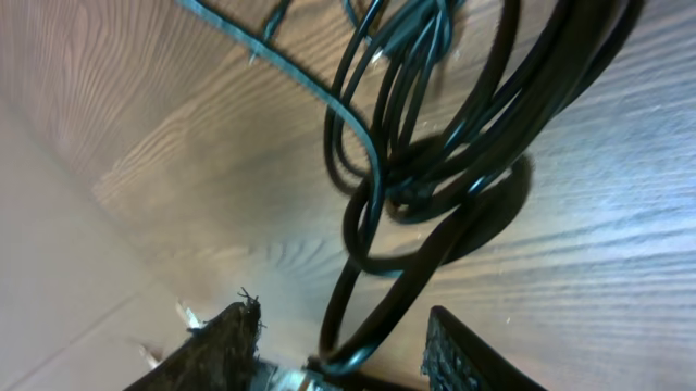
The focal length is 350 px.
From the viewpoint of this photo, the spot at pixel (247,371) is 8.4 cm away.
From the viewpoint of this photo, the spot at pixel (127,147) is 44.9 cm away.
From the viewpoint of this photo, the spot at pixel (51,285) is 63.6 cm away.
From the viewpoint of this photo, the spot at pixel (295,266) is 37.2 cm away.
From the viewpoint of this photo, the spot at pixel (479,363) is 6.3 cm away.
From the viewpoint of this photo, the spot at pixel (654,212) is 15.5 cm away.
